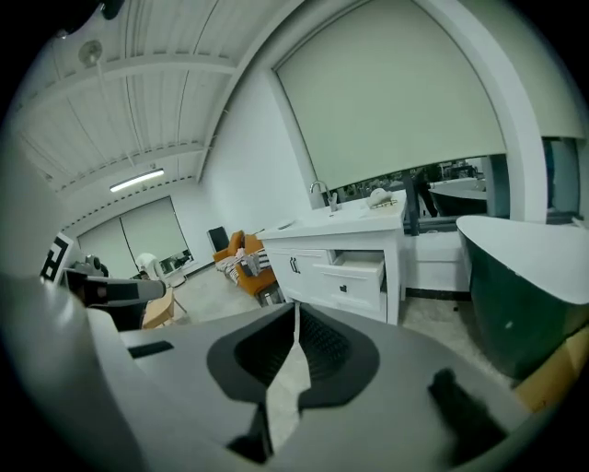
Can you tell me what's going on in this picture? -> A fisheye view shows a bright white room with a sink cabinet, a dark green and white tub, an orange chair and large windows with their blinds mostly down.
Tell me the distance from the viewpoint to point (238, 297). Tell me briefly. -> Close to 73.1 inches.
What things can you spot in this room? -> Sink cabinet, faucet, bathtub, orange chair, window blinds, ceiling light
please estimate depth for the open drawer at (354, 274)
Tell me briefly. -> About 19.9 inches from the camera.
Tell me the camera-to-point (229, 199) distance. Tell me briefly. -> About 102.2 inches from the camera.
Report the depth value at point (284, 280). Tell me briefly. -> 46.3 inches or so.
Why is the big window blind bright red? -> It isn't red; it's pale greenish.
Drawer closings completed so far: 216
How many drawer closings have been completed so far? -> 216 drawer closings
